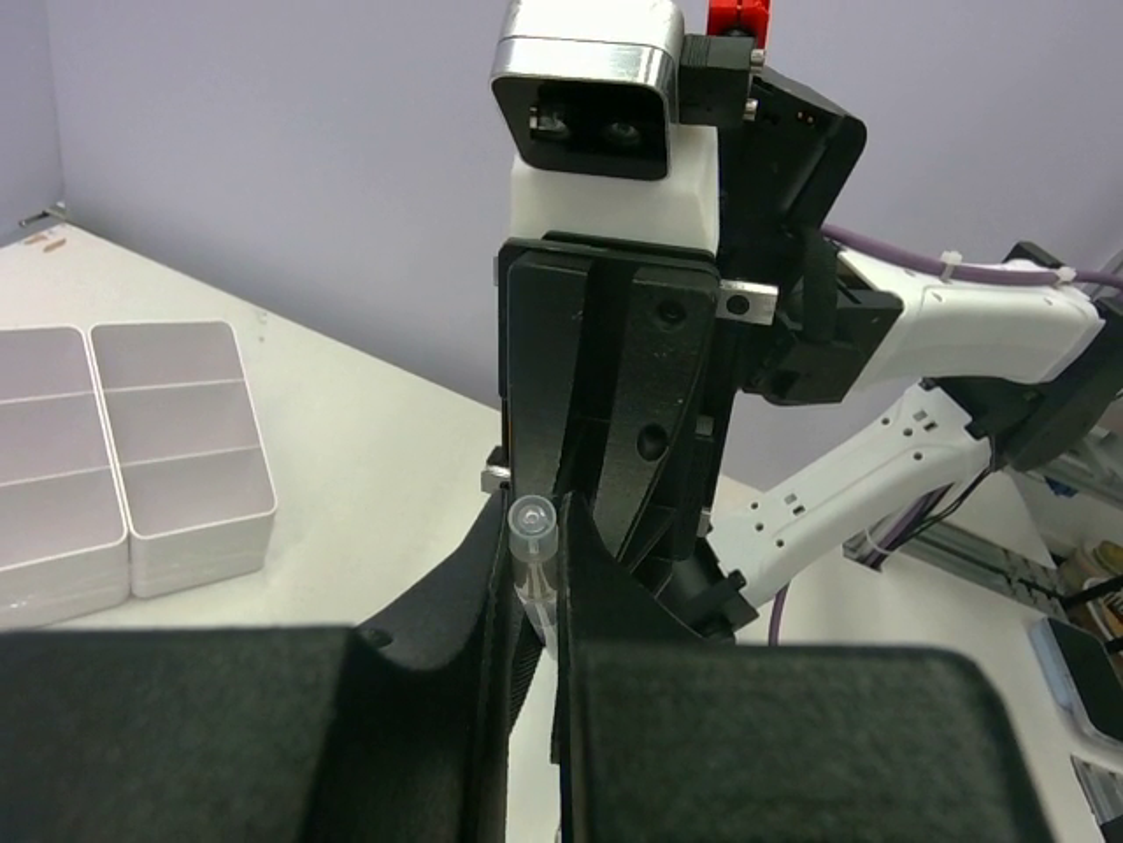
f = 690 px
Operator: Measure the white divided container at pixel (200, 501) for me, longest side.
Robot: 19.4 cm
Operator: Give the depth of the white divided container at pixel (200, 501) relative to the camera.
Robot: 51.1 cm
